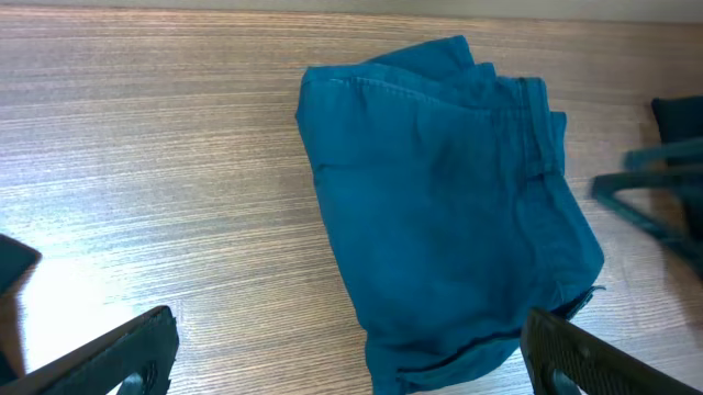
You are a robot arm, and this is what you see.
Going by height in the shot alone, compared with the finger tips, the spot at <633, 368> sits lower.
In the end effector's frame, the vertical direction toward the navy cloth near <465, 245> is down.
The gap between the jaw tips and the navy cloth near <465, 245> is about 9 inches.
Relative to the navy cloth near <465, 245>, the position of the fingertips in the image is lower.
